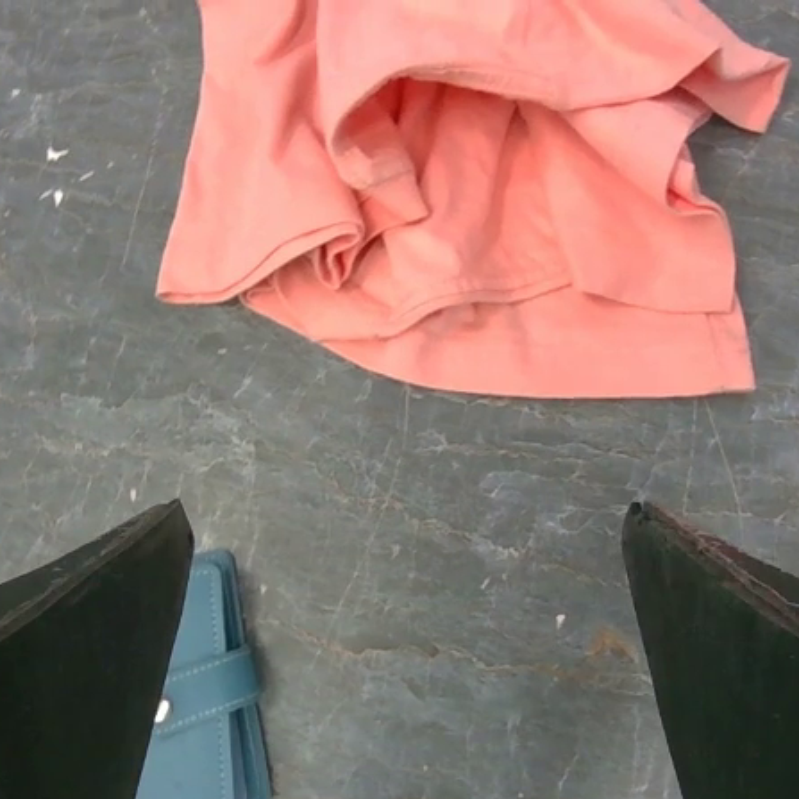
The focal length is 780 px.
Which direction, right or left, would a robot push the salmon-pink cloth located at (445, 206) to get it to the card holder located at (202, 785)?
Left
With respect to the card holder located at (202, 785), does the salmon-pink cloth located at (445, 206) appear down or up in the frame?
Up
